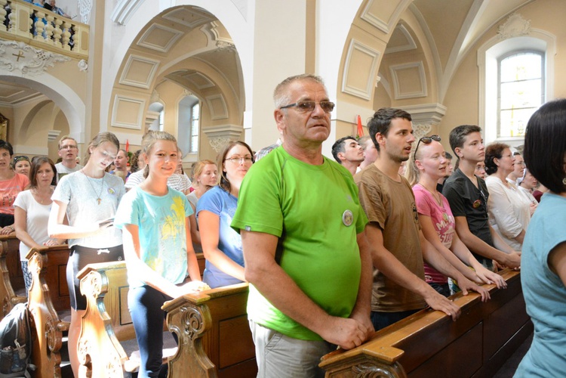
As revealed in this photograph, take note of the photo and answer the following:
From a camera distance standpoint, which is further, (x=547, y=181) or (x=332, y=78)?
(x=332, y=78)

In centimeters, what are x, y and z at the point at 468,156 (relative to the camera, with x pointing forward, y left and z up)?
(288, -121, 21)

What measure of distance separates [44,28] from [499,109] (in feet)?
30.2

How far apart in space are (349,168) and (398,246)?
149 cm

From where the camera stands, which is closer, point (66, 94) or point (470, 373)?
point (470, 373)

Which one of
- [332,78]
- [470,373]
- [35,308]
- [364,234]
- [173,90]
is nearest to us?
[364,234]

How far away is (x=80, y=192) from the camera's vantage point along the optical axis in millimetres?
2713

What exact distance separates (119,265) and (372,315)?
1.57m

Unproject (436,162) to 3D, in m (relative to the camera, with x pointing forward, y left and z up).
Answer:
(2.50, -0.87, 0.15)

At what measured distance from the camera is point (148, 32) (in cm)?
838

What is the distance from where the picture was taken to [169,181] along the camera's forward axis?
395 cm

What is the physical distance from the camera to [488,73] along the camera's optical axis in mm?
8984

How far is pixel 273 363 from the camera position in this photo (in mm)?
1370

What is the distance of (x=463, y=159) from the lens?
2908 mm

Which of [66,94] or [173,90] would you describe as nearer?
[66,94]

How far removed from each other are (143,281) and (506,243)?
244 cm

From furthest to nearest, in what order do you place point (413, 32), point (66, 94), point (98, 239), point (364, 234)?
point (66, 94), point (413, 32), point (98, 239), point (364, 234)

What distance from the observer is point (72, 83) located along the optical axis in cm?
909

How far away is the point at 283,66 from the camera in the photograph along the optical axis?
560 cm

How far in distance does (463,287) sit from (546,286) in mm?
1121

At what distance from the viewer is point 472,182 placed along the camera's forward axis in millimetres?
2885

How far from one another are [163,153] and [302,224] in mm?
1192

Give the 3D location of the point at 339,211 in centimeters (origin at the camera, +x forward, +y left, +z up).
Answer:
(140, -18, -7)
